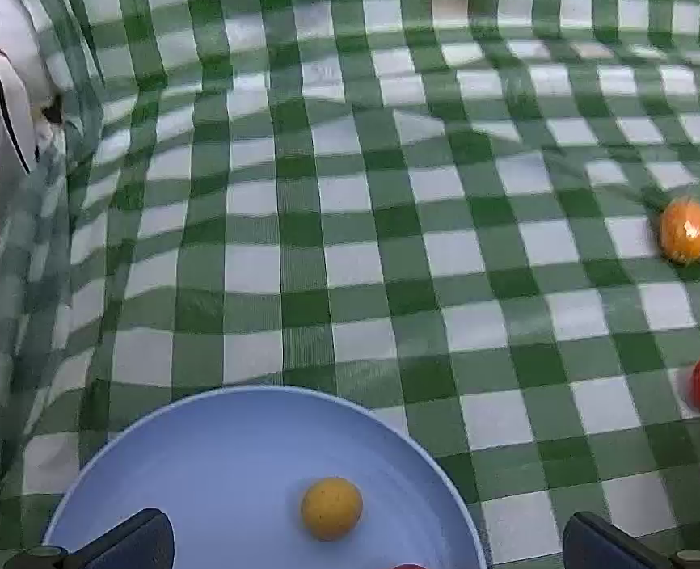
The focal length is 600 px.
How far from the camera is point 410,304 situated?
1.118 ft

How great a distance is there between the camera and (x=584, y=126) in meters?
0.437

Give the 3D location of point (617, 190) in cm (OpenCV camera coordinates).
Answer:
(18.3, -7.0, 38.7)

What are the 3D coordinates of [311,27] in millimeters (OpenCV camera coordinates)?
(-36, -234, 512)

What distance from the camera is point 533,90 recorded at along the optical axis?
45.4 cm

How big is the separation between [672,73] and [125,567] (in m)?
0.545

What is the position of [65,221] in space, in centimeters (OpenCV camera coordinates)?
(-20.3, -5.0, 39.7)

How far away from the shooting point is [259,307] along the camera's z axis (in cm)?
34.5

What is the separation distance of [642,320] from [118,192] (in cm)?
36.1

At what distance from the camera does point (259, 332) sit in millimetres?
335

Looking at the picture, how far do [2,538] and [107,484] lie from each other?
0.063 meters

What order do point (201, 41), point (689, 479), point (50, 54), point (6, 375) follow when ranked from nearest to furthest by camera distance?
point (689, 479), point (6, 375), point (50, 54), point (201, 41)

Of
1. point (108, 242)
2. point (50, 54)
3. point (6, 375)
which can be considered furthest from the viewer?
point (50, 54)

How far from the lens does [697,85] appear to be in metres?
0.453

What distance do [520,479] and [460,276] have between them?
129mm

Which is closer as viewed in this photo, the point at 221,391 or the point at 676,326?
the point at 221,391

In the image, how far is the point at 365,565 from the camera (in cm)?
24.2

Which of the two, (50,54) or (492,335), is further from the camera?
(50,54)

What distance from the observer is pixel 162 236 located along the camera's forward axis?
1.227 ft

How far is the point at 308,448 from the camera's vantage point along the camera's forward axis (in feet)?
0.906

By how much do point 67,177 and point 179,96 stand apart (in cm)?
11.9

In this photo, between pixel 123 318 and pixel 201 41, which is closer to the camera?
pixel 123 318

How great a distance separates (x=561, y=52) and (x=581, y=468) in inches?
15.03
